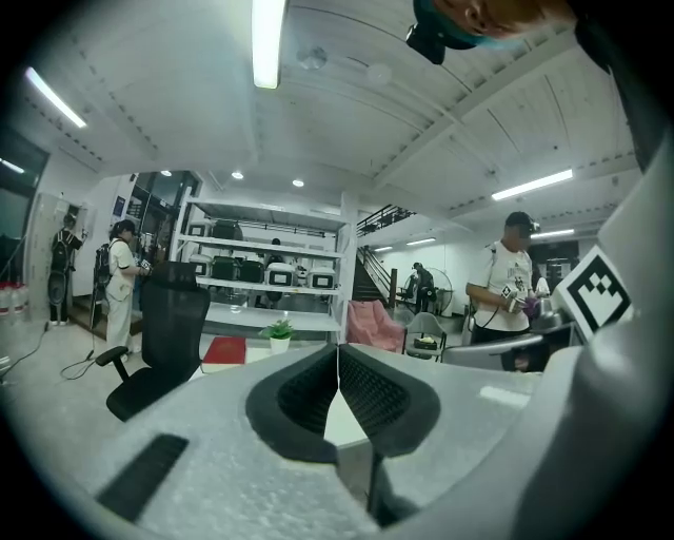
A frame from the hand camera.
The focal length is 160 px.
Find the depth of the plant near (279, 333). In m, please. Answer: Around 0.74 m
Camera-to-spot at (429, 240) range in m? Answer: Around 5.14 m
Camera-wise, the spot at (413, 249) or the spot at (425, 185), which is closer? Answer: The spot at (425, 185)
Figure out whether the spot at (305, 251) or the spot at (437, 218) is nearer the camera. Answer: The spot at (305, 251)
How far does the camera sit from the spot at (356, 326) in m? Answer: Around 1.89 m
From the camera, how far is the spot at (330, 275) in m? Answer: Around 1.81 m
